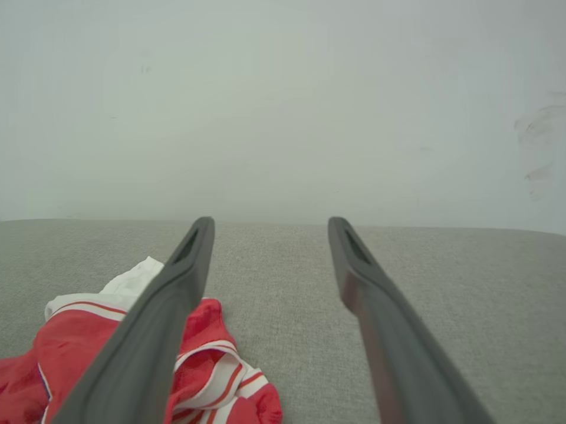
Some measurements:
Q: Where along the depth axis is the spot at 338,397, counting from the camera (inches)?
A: about 8.0 inches
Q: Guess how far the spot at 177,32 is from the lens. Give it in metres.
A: about 0.528 metres
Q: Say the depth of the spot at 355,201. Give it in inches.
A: about 24.5 inches
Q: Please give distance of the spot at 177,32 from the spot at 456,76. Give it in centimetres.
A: about 51.4 centimetres
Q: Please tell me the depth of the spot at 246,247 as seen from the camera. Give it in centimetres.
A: about 38.2 centimetres
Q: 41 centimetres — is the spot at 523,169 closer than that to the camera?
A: no
